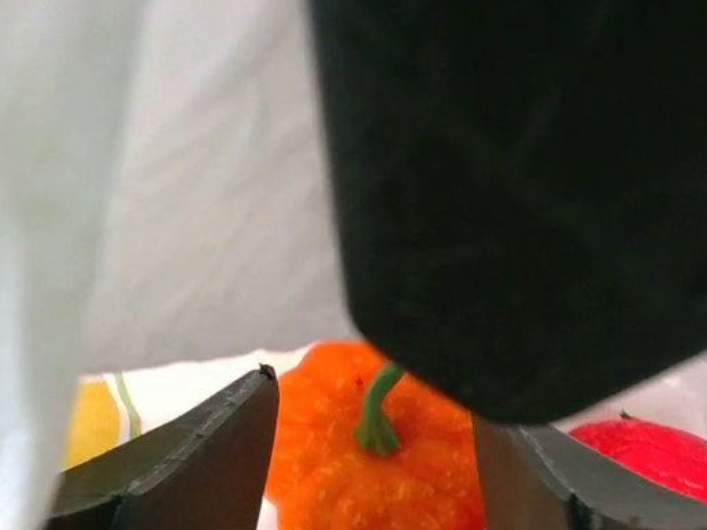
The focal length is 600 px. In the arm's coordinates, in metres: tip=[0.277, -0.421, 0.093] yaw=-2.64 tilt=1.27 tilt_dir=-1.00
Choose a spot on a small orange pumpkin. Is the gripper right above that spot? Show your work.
Small orange pumpkin: pixel (374, 511)
Spot straight below the gripper: (393, 409)
Offset right in the image ≈ -0.004 m
Offset up in the image ≈ -0.028 m
Image right, in the arm's axes = (cos(yaw), sin(yaw)) = (cos(-2.64), sin(-2.64)) = (-0.877, -0.481)
Image up, in the arm's axes = (-sin(yaw), cos(yaw)) = (0.481, -0.877)
Move = offset right * image right + offset up * image up = -0.004 * (-0.877, -0.481) + (-0.028) * (0.481, -0.877) = (-0.010, 0.026) m
Target = tip + move = (0.277, -0.421) + (-0.010, 0.026) = (0.267, -0.395) m
Distance to move = sqrt((-0.010)^2 + 0.026^2) = 0.028 m
Lined up (within 0.02 m)? 0.028 >= 0.02, so no
